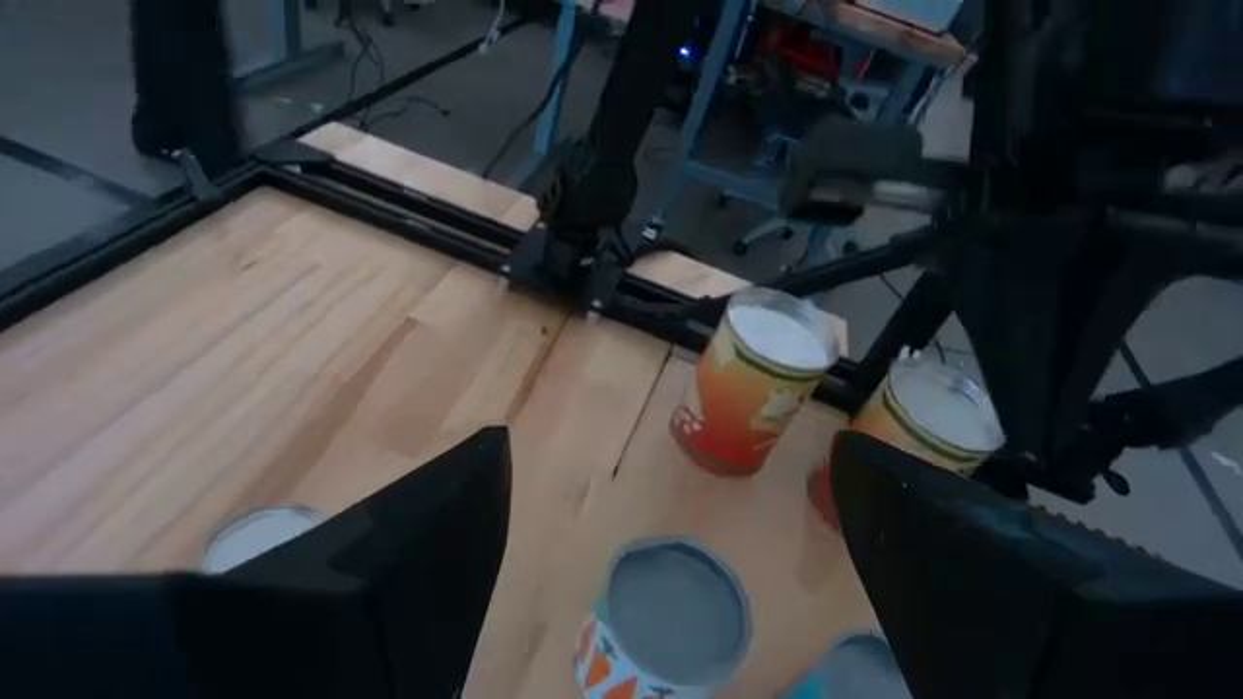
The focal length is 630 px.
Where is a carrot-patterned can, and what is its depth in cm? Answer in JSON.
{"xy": [770, 356], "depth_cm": 33.8}
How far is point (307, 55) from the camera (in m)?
3.02
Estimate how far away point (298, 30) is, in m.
2.92
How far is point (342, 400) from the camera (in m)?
0.54
